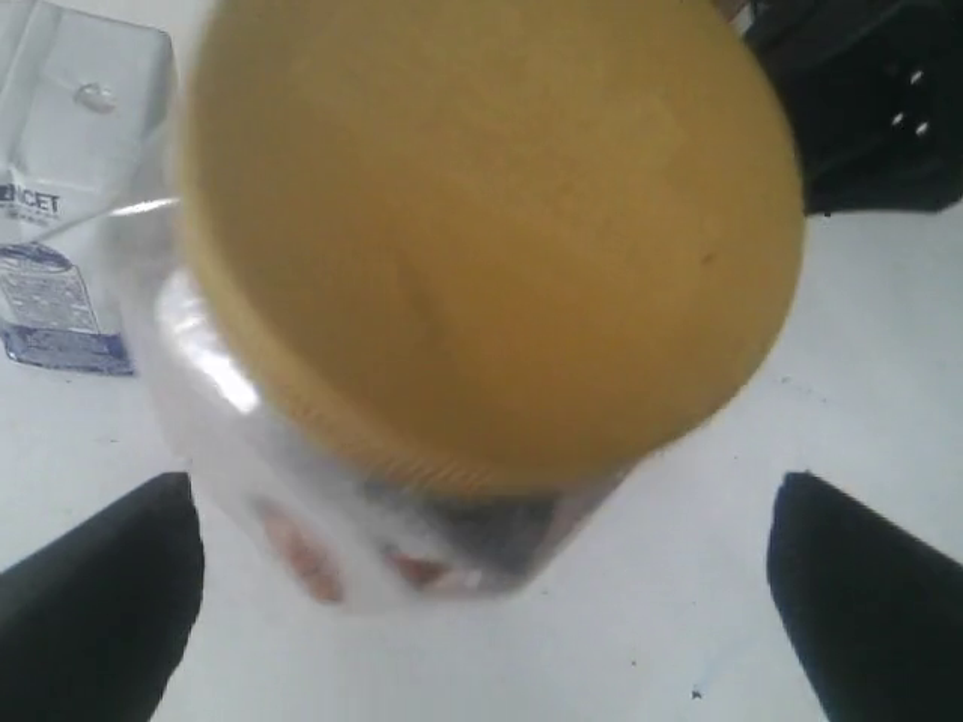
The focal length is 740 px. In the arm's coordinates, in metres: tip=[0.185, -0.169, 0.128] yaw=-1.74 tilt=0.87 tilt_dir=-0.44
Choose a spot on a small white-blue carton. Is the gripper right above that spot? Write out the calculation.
Small white-blue carton: pixel (62, 254)
Where the gripper would land: (363, 606)
Error right in the picture ≈ -0.082 m
Error up in the picture ≈ 0.060 m
Picture right, in the arm's axes = (cos(yaw), sin(yaw)) = (cos(-1.74), sin(-1.74)) = (-0.168, -0.986)
Picture up, in the arm's axes = (-sin(yaw), cos(yaw)) = (0.986, -0.168)
Move = error right × picture right + error up × picture up = -0.082 × (-0.168, -0.986) + 0.060 × (0.986, -0.168) = (0.073, 0.071) m
Goal = tip + move = (0.185, -0.169) + (0.073, 0.071) = (0.258, -0.098) m
Length of the move = √(0.073² + 0.071²) = 0.102 m
Lined up (within 0.02 m)? 0.102 ≥ 0.02, so no
